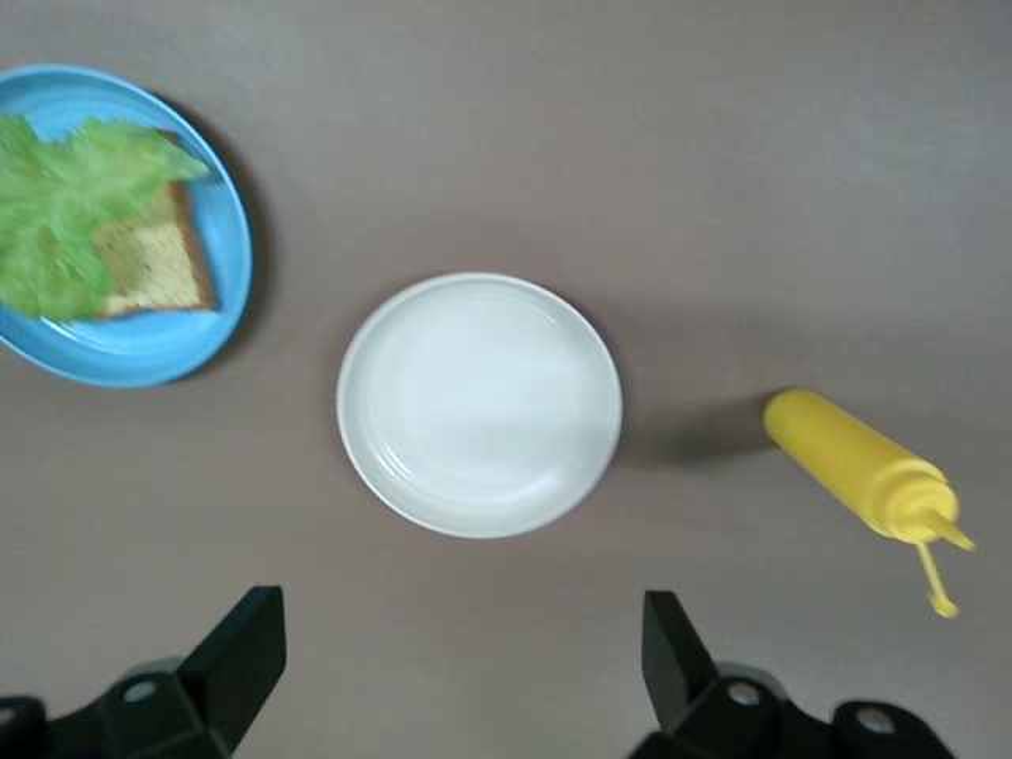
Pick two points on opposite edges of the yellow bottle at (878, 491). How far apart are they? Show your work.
Real size ≈ 4.6 cm
Endpoints: (855, 514), (915, 457)
Size in the image = √((915 − 855)² + (514 − 457)²) = 83 px
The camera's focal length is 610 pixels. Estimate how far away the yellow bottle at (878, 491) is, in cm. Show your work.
Distance from the camera = focal length × real size ÷ size in the image = 610 × 4.6 ÷ 83 = 33.8 cm
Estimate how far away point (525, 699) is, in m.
0.54
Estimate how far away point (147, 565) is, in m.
0.49
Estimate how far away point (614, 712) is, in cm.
54.9
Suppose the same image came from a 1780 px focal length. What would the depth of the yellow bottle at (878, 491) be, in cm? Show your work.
Distance from the camera = focal length × real size ÷ size in the image = 1780 × 4.6 ÷ 83 = 98.7 cm
